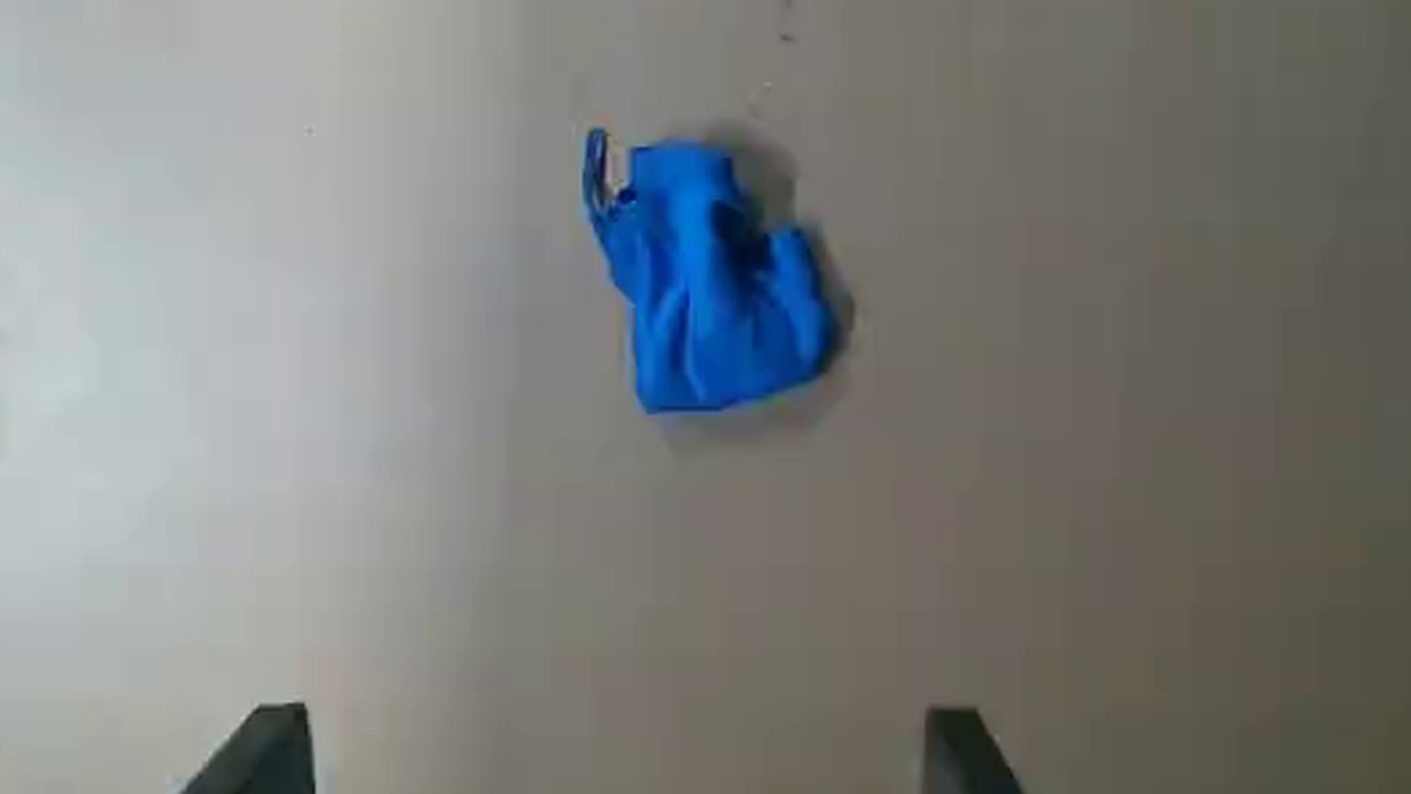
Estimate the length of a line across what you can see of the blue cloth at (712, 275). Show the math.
Physical span ≈ 13.8 cm
Endpoints: (676, 143), (746, 399)
Span in the image = sqrt((746 - 676)^2 + (399 - 143)^2) = 265 px
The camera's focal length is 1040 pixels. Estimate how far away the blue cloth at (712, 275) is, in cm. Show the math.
Distance = focal length * physical span / span in the image = 1040 * 13.8 / 265 = 54.2 cm
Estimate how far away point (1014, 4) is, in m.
0.542
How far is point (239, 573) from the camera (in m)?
0.596
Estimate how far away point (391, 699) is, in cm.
60.8
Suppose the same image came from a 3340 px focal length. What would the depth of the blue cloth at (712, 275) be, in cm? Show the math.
Distance = focal length * physical span / span in the image = 3340 * 13.8 / 265 = 173.9 cm
